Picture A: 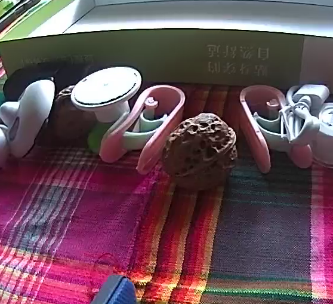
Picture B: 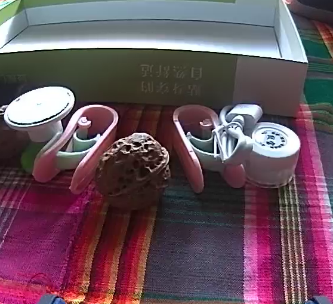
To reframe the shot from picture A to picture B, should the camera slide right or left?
right
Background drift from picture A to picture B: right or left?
left
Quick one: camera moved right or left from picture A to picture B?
right
